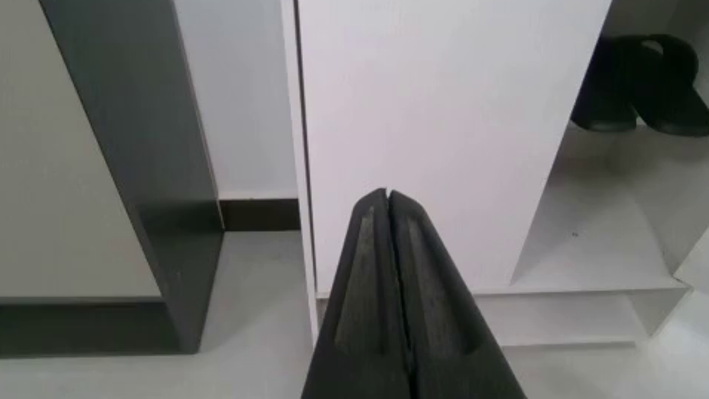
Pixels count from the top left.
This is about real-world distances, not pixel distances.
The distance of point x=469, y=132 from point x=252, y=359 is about 44.9 centimeters.
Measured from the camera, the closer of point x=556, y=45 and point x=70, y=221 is point x=556, y=45.
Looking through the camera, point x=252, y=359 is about 68.2 centimeters away.
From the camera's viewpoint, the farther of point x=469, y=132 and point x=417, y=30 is point x=469, y=132.
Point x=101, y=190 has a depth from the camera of 48.6 centimeters.
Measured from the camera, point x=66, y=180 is 47.6 centimeters away.
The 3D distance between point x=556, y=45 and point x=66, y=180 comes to 47.0 centimeters.
